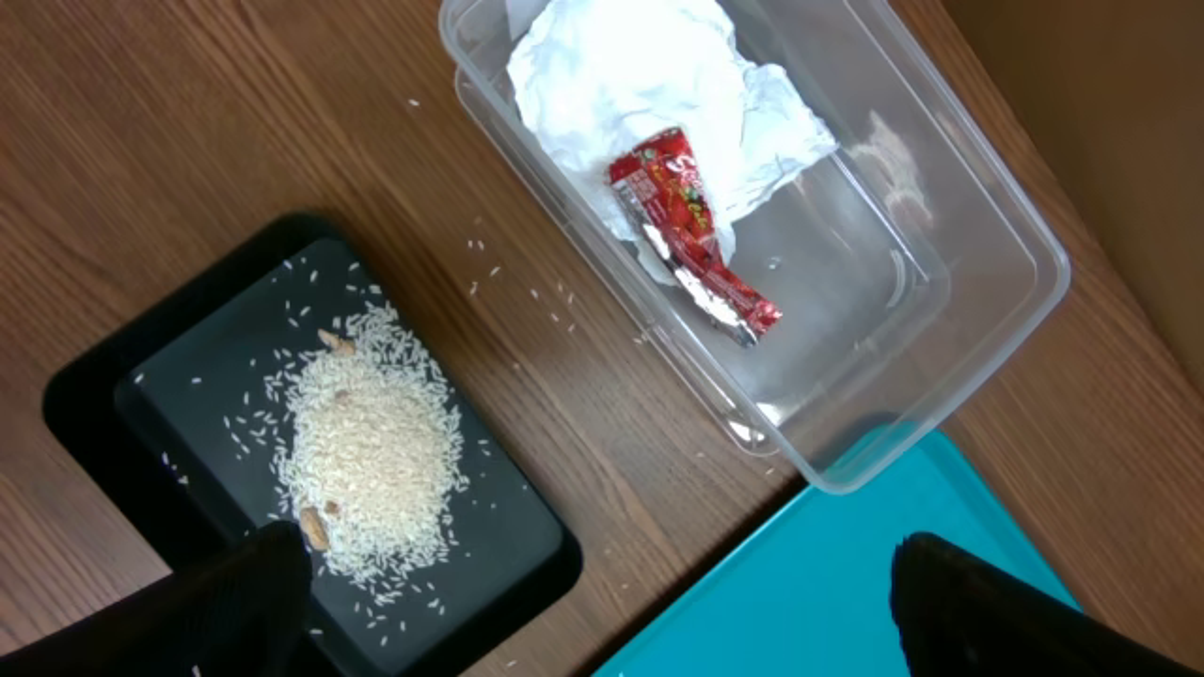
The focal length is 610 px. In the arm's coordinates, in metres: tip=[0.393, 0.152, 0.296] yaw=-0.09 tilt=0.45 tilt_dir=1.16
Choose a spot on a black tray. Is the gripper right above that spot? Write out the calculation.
Black tray: at (132, 414)
Going straight down, the gripper lands at: (531, 380)
Gap right in the picture ≈ -0.238 m
Gap up in the picture ≈ -0.021 m
Picture right, in the arm's axes = (cos(yaw), sin(yaw)) = (cos(-0.09), sin(-0.09)) = (0.996, -0.090)
Picture up, in the arm's axes = (-sin(yaw), cos(yaw)) = (0.090, 0.996)
Move = gap right × picture right + gap up × picture up = -0.238 × (0.996, -0.090) + (-0.021) × (0.090, 0.996) = (-0.239, 0.001) m
Target = tip + move = (0.393, 0.152) + (-0.239, 0.001) = (0.154, 0.153) m
Length of the move = √((-0.239)² + 0.001²) = 0.239 m
Lined up (within 0.02 m)? 0.239 ≥ 0.02, so no
